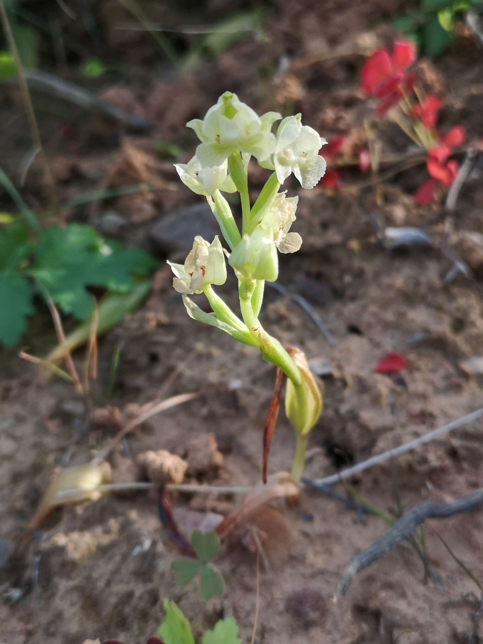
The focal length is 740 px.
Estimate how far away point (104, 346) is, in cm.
31.3
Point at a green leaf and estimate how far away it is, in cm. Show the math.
Pixel: (85, 266)
Opposite edges: (32, 265), (153, 266)
Size in the image = √((153 − 32)² + (266 − 265)²) = 121 px
Physical size ≈ 5.2 cm
Depth = focal length × physical size / size in the image = 740 × 5.2 / 121 = 31.8 cm
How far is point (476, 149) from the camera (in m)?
0.323
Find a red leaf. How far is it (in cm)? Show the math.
Pixel: (272, 419)
Opposite edges: (263, 480), (280, 369)
Size in the image = √((280 − 263)² + (480 − 369)²) = 112 px
Physical size ≈ 3.2 cm
Depth = focal length × physical size / size in the image = 740 × 3.2 / 112 = 21.1 cm
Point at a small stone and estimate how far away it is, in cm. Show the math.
Pixel: (183, 227)
Opposite edges: (151, 238), (213, 218)
Size in the image = √((213 − 151)² + (238 − 218)²) = 65 px
Physical size ≈ 3.0 cm
Depth = focal length × physical size / size in the image = 740 × 3.0 / 65 = 34.2 cm
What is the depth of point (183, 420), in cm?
28.0
